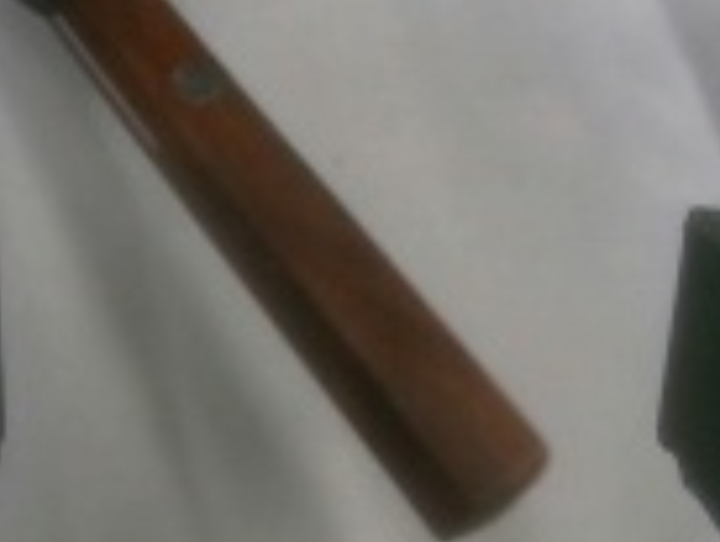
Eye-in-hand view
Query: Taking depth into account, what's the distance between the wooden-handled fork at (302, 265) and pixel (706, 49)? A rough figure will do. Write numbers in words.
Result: five inches
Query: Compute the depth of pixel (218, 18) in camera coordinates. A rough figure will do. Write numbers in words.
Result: seven inches
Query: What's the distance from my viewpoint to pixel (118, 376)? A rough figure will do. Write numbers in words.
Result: six inches
